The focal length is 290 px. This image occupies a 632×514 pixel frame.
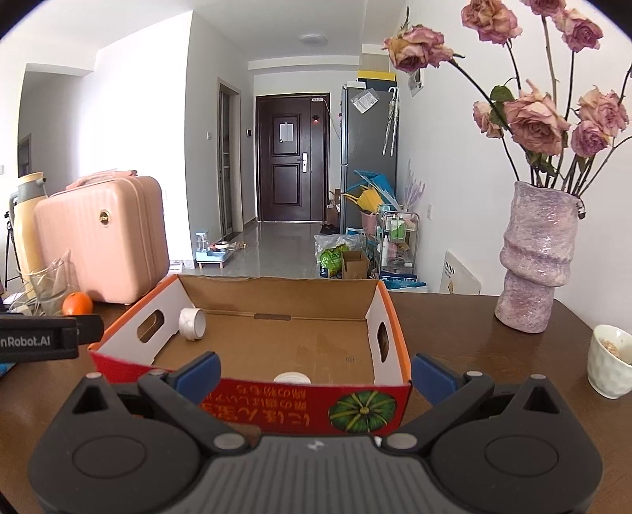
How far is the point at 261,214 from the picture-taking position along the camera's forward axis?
15.746 ft

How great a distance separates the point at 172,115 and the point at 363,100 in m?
1.856

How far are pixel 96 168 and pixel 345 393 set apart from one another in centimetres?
357.8

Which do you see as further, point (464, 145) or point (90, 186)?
point (464, 145)

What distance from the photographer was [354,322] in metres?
0.454

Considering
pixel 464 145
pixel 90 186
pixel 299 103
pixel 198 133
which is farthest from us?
pixel 299 103

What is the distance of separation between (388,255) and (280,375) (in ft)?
5.784

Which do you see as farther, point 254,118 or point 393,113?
point 254,118

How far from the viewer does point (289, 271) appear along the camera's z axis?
278.2cm

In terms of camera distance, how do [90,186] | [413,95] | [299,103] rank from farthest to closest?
[299,103] → [413,95] → [90,186]

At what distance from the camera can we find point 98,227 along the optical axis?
0.406 metres

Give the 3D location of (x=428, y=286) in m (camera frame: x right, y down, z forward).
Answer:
(0.667, 0.004, 1.679)

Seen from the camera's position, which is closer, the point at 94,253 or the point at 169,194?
the point at 94,253

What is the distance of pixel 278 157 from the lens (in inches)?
172.71

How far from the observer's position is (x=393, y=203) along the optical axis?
7.029 feet

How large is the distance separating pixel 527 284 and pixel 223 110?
3.964m

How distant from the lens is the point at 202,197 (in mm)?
2907

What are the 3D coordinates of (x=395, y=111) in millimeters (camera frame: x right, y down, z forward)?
(771, -1717, 2462)

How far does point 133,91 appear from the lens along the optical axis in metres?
2.063

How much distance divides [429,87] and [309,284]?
5.834 ft

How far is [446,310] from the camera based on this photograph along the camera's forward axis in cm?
48.7

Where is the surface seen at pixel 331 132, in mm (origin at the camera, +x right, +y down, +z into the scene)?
(236, -2403, 4158)

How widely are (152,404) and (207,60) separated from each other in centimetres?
354.2
